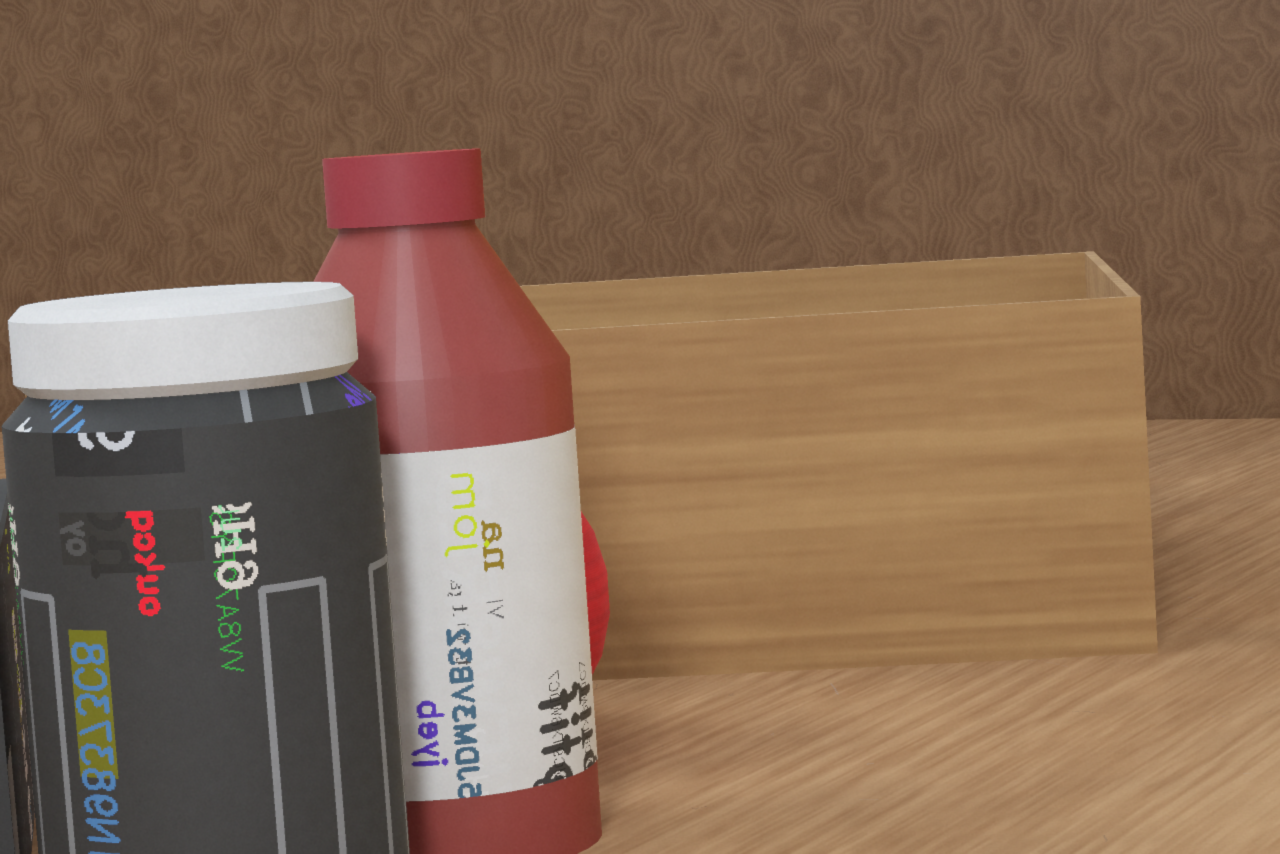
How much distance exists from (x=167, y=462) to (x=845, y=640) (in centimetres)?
28.6

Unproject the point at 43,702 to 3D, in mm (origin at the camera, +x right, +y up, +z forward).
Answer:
(-101, -47, 537)

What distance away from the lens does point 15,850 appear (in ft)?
1.803

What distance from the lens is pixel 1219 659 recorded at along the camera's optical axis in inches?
29.61

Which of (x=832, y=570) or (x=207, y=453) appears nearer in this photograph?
(x=207, y=453)

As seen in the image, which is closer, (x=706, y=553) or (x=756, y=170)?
(x=706, y=553)

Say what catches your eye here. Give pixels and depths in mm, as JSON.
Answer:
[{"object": "jar", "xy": [203, 575], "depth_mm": 522}]

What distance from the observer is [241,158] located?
1.472 meters

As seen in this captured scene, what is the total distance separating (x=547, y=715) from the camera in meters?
0.591

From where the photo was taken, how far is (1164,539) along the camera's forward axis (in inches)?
37.40

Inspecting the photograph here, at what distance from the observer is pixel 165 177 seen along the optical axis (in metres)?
1.494

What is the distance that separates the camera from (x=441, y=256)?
1.930 ft

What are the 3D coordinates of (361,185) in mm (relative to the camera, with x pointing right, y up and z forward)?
(-52, 45, 588)

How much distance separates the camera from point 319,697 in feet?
1.745

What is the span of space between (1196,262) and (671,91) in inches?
9.61

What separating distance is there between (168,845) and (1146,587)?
0.312m

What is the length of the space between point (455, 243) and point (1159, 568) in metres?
0.362

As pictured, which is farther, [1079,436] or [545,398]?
[1079,436]
